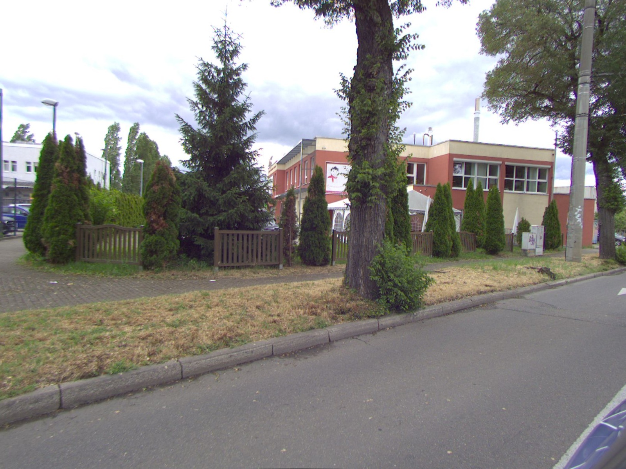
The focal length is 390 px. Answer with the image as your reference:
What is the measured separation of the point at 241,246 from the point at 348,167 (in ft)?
15.0

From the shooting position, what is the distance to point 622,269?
665 inches

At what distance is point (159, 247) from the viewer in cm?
920

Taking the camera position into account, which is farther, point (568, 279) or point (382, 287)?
point (568, 279)

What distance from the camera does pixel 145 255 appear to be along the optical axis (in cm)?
923

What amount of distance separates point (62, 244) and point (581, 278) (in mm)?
15499

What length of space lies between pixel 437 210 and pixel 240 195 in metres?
8.71

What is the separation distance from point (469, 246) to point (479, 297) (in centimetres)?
1083

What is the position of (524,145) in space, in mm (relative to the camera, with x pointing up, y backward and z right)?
(6053, -27937, 14908)

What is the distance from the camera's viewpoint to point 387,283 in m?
6.38

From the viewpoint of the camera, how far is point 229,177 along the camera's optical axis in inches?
433

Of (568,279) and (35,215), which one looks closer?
(35,215)

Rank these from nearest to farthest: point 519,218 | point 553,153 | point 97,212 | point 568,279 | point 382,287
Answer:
point 382,287 → point 97,212 → point 568,279 → point 519,218 → point 553,153

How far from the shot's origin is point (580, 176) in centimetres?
1614

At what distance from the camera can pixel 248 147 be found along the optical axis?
1261 centimetres

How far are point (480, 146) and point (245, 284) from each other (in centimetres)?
2383

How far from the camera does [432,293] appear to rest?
7.92 metres

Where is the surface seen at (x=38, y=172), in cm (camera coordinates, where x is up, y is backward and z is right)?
(161, -1025, -743)

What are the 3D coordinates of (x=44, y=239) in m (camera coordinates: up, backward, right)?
(-0.12, -9.78, -6.94)

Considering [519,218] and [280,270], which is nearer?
[280,270]

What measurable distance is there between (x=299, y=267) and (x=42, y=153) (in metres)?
7.67

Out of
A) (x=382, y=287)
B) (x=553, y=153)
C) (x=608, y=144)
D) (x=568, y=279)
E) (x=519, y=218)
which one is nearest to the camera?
(x=382, y=287)

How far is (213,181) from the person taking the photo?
11.7 m
